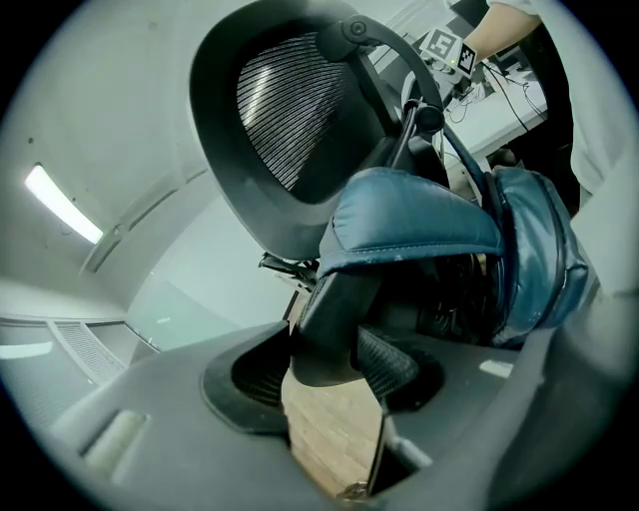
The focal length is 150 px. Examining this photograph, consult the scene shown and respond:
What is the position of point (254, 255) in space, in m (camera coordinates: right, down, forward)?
(-1.190, 0.027, 2.547)

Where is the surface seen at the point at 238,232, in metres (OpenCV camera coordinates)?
(-1.488, -0.386, 2.493)

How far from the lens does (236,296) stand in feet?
7.172

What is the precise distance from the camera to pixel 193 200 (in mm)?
2196

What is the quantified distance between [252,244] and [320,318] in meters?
2.792

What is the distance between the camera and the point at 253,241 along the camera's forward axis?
2605mm

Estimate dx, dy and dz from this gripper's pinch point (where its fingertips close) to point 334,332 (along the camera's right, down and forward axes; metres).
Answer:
(0.001, -0.002, -0.020)

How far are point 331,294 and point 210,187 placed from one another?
3495 mm

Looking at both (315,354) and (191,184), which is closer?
(315,354)

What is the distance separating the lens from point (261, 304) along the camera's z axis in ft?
7.850

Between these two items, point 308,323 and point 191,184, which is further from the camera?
point 191,184

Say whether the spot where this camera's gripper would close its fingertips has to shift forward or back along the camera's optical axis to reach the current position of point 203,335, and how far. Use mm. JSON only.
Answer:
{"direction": "forward", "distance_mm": 1619}

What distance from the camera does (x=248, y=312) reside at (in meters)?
2.227

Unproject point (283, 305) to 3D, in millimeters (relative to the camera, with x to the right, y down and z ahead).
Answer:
(-697, 965, 2638)

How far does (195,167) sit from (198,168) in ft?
0.346

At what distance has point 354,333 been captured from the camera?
9.1 cm

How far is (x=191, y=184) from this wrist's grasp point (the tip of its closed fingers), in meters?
3.612

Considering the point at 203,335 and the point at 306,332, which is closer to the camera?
the point at 306,332

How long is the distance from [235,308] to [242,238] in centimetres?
121.9

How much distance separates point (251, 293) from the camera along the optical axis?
7.677 ft

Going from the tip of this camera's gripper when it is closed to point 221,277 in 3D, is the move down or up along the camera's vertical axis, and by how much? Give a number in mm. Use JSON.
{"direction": "down", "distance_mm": 337}

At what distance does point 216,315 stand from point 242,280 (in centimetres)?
68.9

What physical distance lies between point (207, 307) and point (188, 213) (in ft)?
5.430

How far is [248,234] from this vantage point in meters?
2.586

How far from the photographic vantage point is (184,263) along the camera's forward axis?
6.062ft
